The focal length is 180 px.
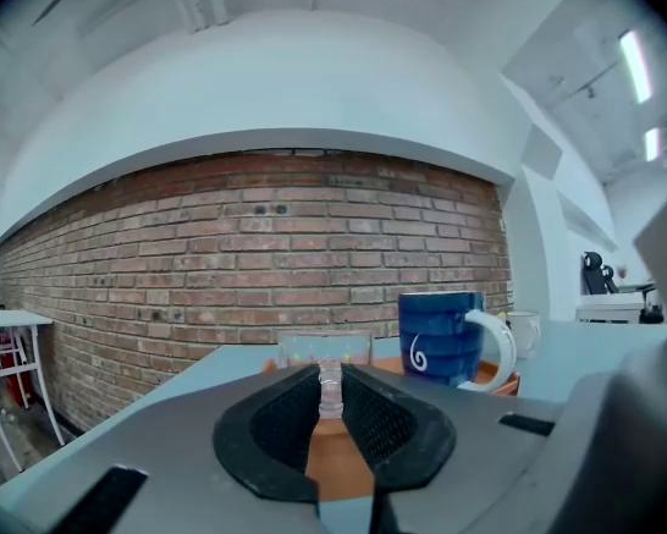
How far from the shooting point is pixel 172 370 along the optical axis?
17.40 inches

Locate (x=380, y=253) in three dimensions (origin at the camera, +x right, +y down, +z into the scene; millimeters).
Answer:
(157, -45, 607)

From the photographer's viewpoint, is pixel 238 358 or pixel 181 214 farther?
pixel 181 214

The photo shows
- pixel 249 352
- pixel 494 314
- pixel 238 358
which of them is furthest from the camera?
pixel 494 314

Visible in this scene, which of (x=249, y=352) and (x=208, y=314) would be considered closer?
(x=249, y=352)

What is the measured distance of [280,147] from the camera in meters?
0.562

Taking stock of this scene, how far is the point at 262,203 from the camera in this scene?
0.572m

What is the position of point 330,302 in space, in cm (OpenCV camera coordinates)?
(-0.9, 10.9, 55.8)

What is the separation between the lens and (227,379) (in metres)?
0.276

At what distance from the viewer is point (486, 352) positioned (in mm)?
341

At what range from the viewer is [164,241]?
50.1 cm

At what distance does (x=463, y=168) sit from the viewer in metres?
0.644

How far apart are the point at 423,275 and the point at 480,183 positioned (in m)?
0.623

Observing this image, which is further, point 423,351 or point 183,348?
point 183,348

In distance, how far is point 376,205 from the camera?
631 millimetres

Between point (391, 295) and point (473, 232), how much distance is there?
487 mm

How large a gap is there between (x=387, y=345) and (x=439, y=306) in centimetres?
43.6

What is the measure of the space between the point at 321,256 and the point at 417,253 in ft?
1.109

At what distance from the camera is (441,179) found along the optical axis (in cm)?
70.2

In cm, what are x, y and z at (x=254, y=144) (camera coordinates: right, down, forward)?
(-26.0, -41.5, 53.1)

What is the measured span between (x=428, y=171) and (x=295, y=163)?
543mm

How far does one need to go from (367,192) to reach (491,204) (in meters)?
0.672

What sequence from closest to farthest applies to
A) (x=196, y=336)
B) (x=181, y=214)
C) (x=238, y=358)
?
(x=238, y=358), (x=196, y=336), (x=181, y=214)
